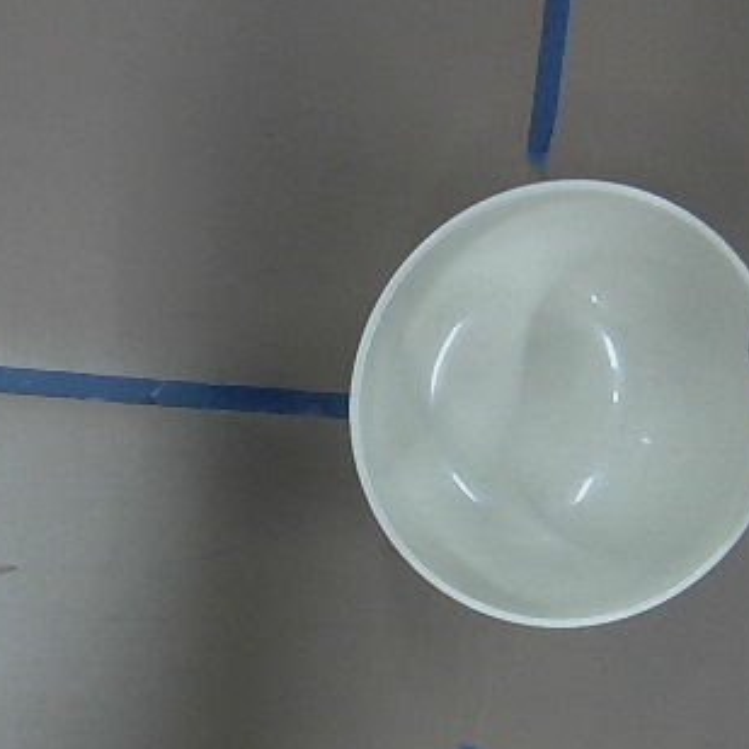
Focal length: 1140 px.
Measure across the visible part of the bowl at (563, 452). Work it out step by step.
Real span ≈ 15.7 cm
Edge pixels: (539, 185), (576, 627)
Apparent span = √((576 − 539)² + (627 − 185)²) = 444 px
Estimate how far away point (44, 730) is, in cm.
46.0
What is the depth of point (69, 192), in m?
0.42
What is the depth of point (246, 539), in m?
0.45
